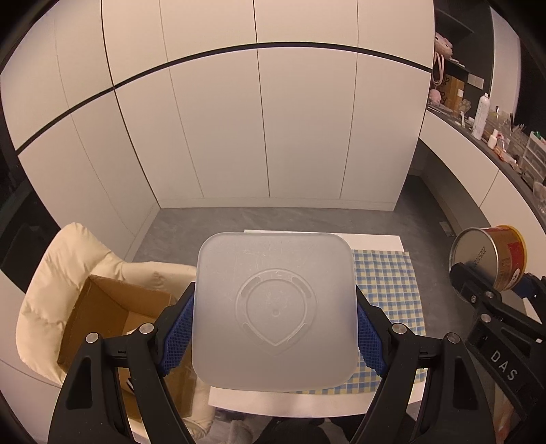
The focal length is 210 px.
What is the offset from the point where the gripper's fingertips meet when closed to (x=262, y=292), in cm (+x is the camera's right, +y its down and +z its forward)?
(-0.4, -0.7, -3.5)

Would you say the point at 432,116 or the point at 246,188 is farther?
the point at 246,188

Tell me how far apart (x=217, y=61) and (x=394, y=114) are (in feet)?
3.081

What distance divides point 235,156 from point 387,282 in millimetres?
1012

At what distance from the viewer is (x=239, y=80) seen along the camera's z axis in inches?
32.07

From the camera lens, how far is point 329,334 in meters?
0.087

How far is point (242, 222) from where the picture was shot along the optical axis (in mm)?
1370

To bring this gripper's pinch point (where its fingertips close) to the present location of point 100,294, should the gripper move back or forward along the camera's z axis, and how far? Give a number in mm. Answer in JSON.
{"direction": "forward", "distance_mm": 273}

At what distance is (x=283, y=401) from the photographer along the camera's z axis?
358 mm

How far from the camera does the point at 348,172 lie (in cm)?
117.4

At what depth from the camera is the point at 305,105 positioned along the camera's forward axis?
0.896m

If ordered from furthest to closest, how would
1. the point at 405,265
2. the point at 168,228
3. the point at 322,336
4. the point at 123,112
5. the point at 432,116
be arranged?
the point at 168,228 → the point at 123,112 → the point at 432,116 → the point at 405,265 → the point at 322,336

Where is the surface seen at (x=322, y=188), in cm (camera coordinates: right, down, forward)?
(31.6, -27.5, 128.3)

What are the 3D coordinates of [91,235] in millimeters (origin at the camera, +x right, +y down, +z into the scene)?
(-559, 12, 471)

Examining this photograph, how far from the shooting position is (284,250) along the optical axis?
0.103 meters

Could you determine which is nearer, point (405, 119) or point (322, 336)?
point (322, 336)

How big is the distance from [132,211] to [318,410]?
1.414 m

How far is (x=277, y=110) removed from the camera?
93.2 cm

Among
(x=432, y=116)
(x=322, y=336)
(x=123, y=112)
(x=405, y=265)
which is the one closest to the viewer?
(x=322, y=336)

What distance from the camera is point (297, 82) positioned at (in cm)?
80.9

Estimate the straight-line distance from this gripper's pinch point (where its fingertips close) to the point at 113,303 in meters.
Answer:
0.580

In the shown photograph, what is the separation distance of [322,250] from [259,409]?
46.0 centimetres

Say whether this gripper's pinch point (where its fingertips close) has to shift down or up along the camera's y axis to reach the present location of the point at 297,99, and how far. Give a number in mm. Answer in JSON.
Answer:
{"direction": "up", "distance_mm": 684}

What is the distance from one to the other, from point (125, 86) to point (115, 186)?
60.9 cm

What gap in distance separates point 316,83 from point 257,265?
103.1cm

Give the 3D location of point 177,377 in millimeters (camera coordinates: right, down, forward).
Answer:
(-178, 274, 296)

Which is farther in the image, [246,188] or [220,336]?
[246,188]
